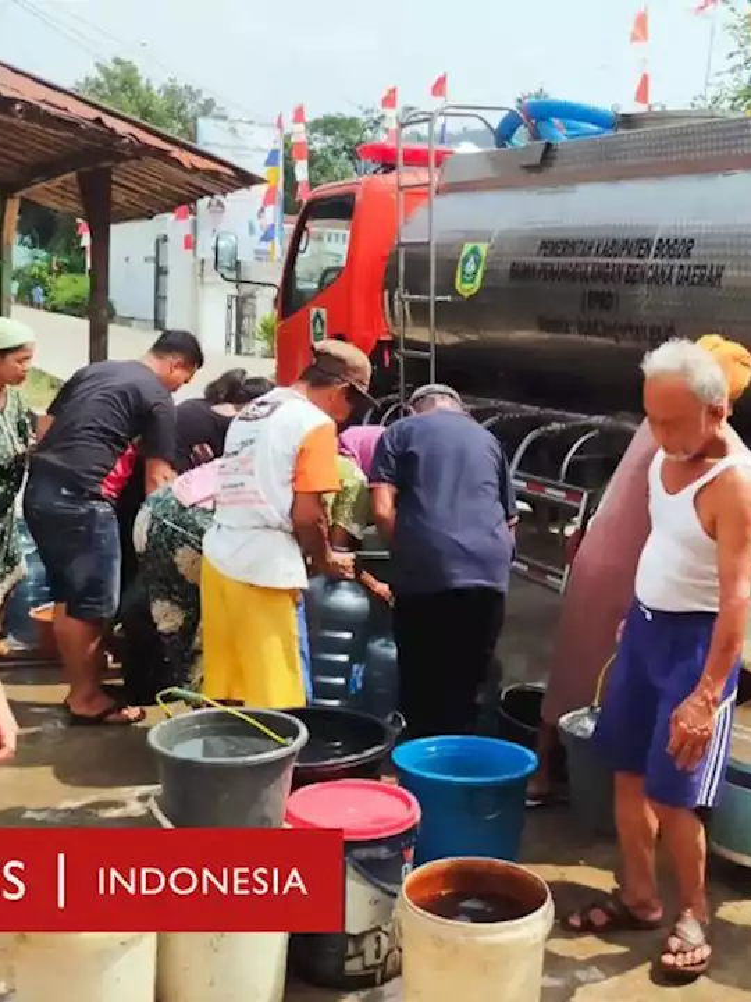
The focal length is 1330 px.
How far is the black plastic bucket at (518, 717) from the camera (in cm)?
516.4
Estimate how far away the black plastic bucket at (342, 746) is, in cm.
403.1
